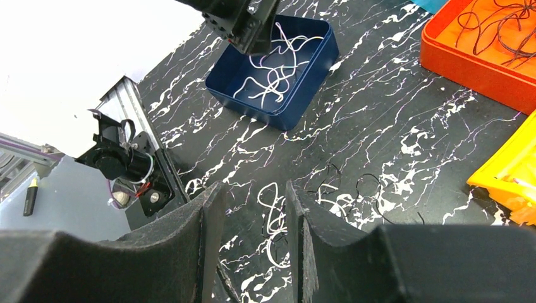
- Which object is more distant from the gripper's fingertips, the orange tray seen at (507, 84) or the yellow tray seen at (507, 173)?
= orange tray
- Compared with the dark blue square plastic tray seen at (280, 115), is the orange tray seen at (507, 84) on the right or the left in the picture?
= right
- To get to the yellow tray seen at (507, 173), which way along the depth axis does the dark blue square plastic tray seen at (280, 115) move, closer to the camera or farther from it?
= closer
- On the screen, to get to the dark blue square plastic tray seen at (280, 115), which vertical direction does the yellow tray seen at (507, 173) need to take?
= up
